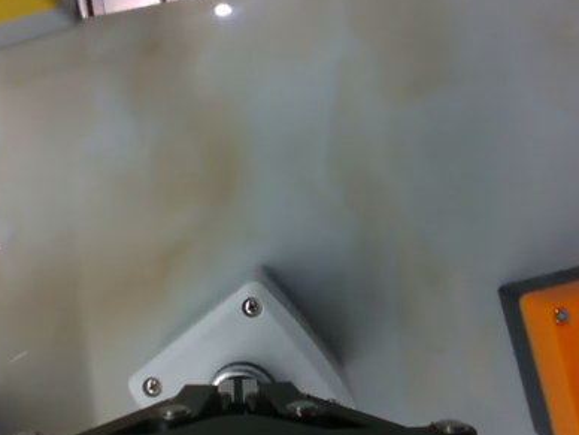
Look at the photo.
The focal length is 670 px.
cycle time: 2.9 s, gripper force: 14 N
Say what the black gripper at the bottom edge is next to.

a light grey plate with screws

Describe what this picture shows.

A wrist camera view shows a stained grey surface with a light grey screwed-down plate by a black gripper at the bottom, an orange and black object at the right, and a bit of yellow at the top left.

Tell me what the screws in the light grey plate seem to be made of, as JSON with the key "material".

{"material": "metal"}

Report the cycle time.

The cycle time is 2.9 s.

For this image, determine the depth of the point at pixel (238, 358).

27.4 cm

